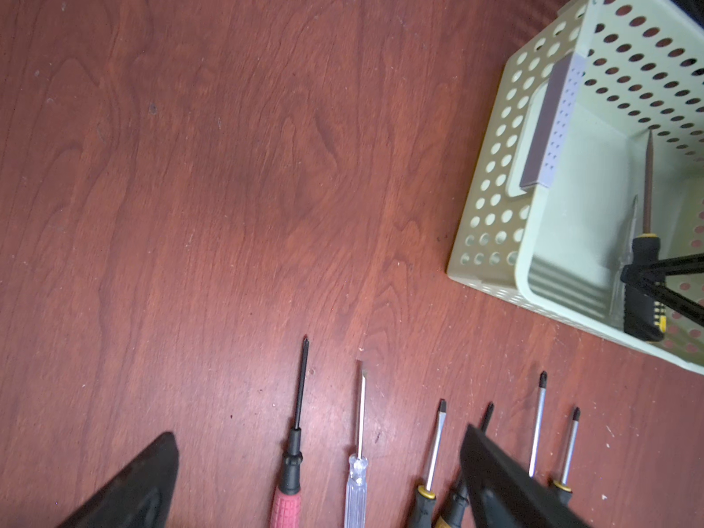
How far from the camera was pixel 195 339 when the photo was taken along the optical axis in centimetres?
20.4

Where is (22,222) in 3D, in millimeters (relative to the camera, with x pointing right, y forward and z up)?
(-209, 167, 25)

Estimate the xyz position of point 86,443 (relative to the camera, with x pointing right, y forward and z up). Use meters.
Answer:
(-0.183, 0.183, -0.115)

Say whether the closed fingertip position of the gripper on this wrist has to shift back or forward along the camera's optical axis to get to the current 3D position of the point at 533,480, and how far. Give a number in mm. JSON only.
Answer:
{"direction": "back", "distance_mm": 20}

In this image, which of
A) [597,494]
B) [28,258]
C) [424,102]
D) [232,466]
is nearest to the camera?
[28,258]

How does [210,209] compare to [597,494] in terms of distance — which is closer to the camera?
[210,209]

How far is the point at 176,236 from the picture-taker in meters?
0.198

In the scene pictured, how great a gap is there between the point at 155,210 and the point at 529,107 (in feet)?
0.906

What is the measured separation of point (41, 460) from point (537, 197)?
0.357 meters

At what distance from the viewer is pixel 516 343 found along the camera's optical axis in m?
0.302

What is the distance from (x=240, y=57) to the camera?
208mm

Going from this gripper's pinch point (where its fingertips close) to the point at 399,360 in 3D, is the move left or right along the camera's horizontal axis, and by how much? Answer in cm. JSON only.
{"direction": "right", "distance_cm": 4.9}

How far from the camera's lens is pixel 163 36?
0.626ft

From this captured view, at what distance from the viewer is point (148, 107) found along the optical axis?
0.189 meters

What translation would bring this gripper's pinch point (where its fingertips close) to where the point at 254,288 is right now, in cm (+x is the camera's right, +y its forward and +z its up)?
(-6.5, 12.3, 3.4)

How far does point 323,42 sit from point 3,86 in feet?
0.689

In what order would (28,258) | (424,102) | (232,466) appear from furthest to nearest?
1. (424,102)
2. (232,466)
3. (28,258)

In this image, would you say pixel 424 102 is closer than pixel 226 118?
No

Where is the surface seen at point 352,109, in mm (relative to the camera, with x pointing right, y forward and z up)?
(-1, 238, 115)

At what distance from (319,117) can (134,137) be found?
13.1cm

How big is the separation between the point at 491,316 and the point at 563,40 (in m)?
0.202

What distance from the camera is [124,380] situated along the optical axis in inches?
7.48

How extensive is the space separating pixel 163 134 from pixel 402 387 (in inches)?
10.34

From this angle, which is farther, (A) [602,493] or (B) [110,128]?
(A) [602,493]

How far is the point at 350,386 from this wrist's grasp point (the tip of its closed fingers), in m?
0.159

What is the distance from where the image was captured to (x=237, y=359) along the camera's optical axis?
21.5cm

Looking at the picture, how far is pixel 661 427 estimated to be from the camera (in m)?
0.378
